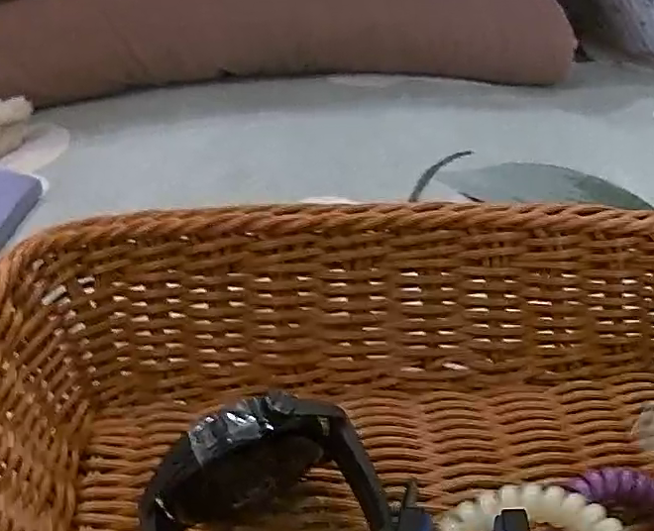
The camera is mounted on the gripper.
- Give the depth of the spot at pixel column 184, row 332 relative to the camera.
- I'd say 0.202 metres.
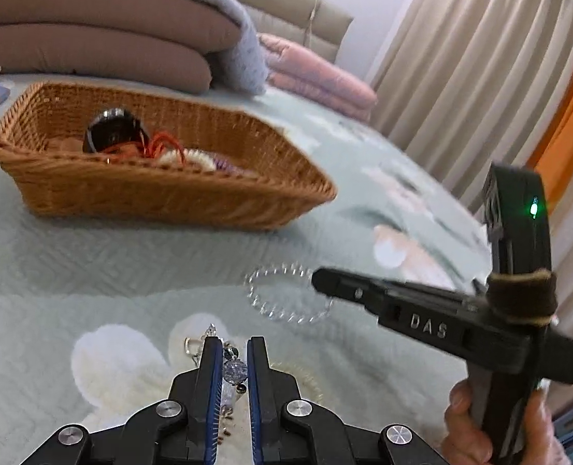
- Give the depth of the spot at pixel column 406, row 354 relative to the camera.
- I'd say 0.257 metres.
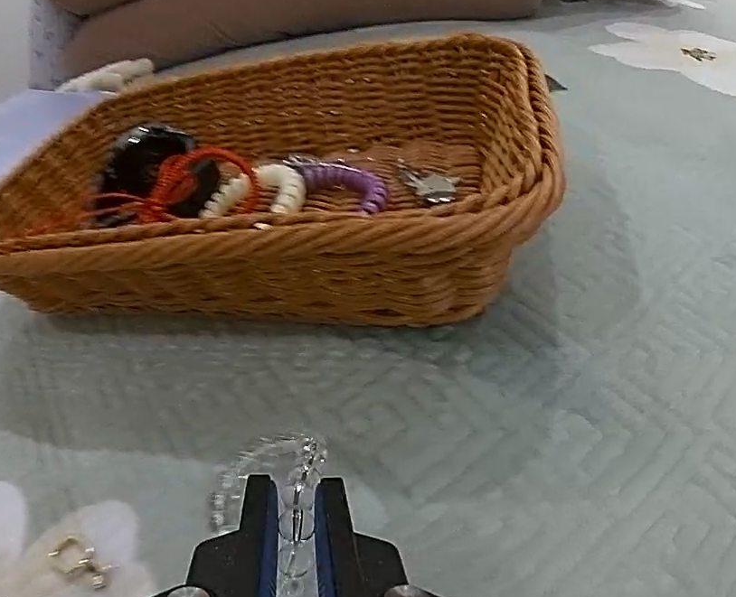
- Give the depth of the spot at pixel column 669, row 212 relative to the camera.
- I'd say 0.235 metres.
